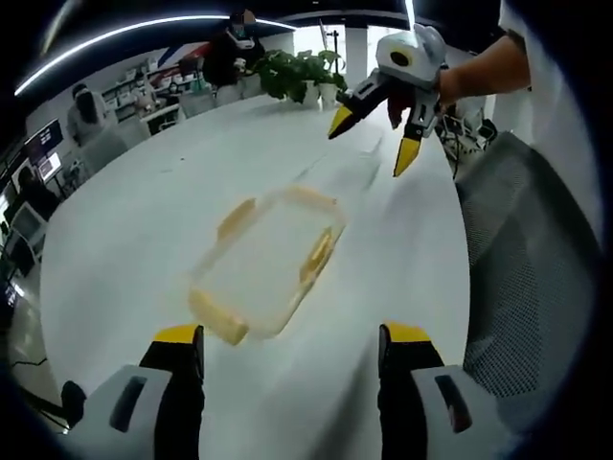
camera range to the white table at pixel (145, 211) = 28cm
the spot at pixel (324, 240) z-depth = 18cm
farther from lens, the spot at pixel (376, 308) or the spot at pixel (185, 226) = the spot at pixel (185, 226)
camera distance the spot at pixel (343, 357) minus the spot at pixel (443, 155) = -29cm
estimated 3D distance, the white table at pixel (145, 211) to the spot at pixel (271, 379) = 34cm
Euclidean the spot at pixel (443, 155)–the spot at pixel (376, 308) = 50cm
